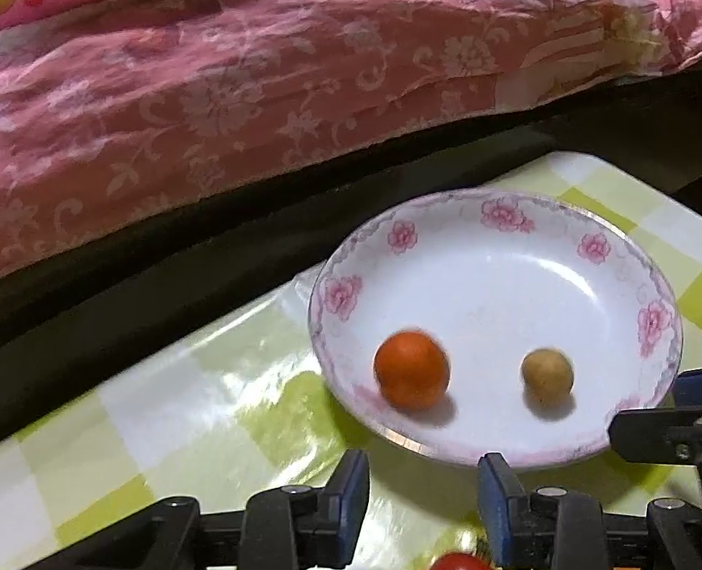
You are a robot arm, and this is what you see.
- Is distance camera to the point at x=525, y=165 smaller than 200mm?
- no
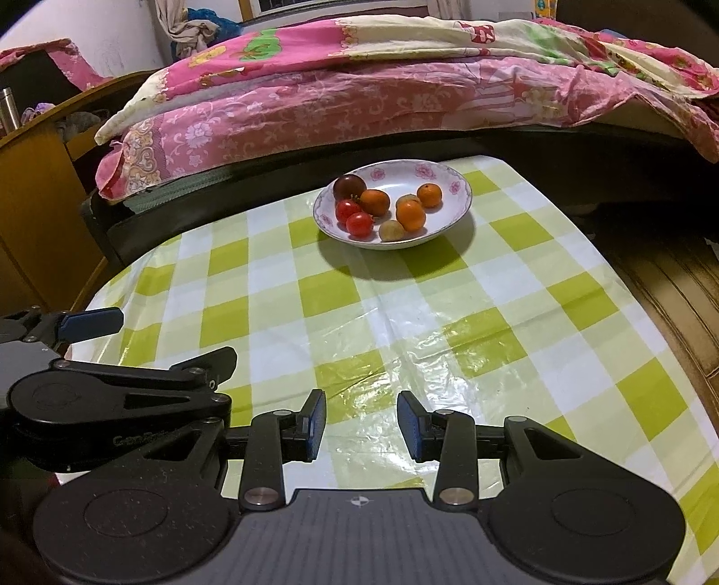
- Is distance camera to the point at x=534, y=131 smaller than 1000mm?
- yes
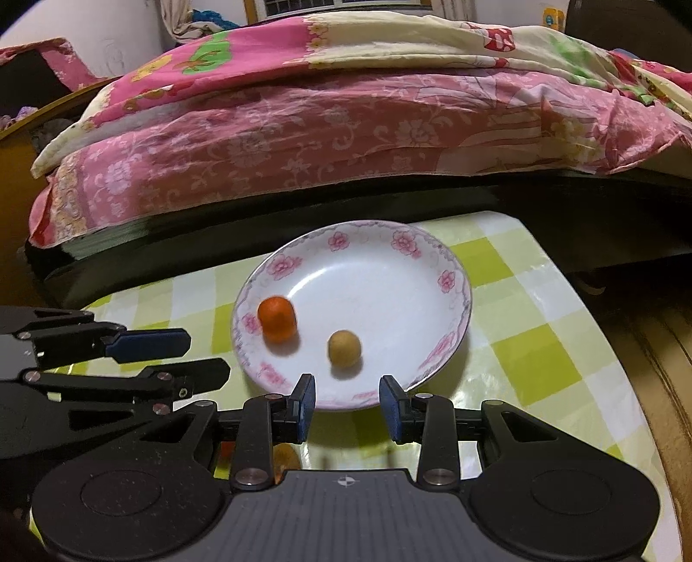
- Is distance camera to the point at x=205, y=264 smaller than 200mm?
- no
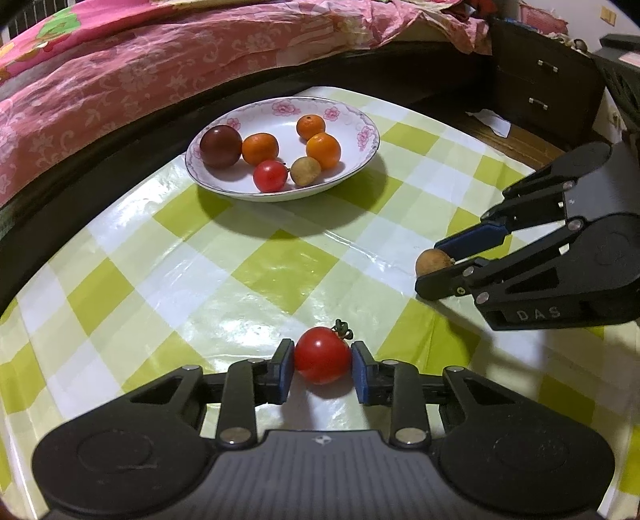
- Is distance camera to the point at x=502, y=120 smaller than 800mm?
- no
